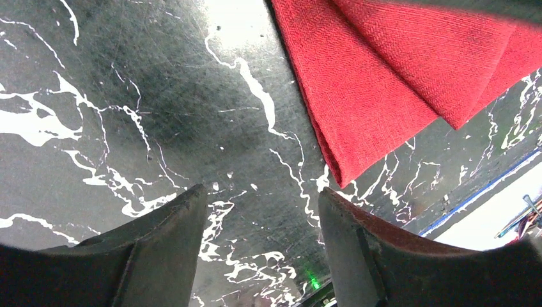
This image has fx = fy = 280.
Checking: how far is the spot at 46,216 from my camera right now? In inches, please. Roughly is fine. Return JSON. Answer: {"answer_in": 6}
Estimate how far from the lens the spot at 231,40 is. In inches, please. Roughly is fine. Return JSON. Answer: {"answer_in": 5}
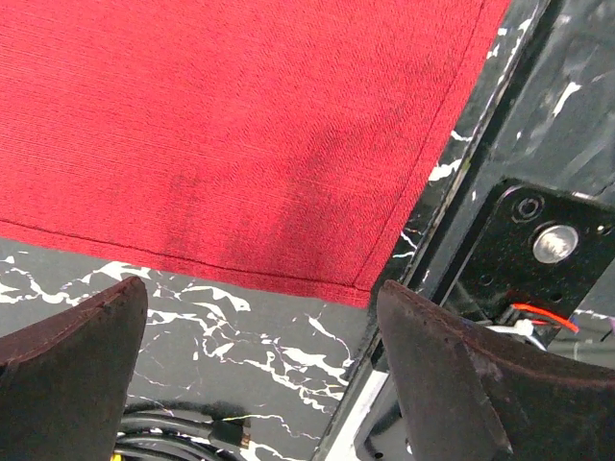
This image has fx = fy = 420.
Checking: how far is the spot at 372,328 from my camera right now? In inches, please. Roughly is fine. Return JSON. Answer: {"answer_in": 9}
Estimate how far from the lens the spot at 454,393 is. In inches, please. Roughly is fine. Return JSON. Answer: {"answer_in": 4}
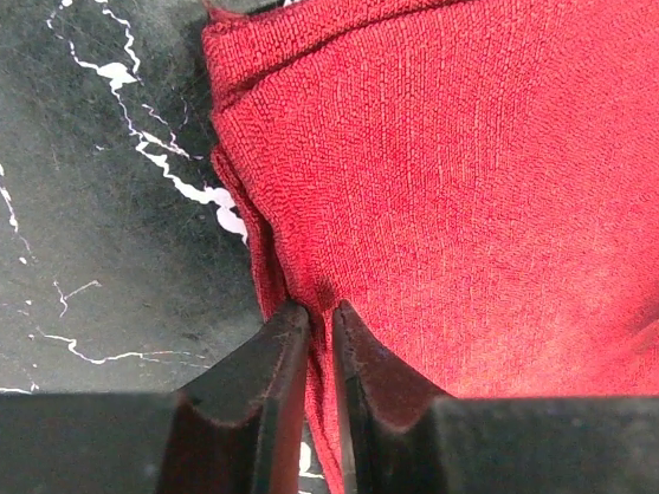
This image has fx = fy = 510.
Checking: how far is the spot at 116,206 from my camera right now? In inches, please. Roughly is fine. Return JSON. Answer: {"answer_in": 5}
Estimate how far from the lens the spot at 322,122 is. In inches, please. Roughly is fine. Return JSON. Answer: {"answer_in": 5}
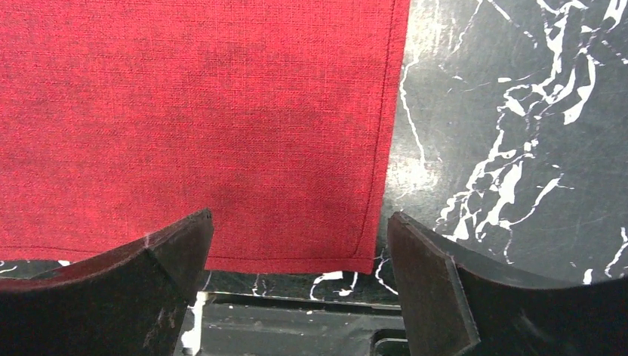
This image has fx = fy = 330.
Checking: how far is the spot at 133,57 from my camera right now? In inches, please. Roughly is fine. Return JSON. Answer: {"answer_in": 7}
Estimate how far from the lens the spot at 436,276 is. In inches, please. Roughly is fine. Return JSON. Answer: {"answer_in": 4}
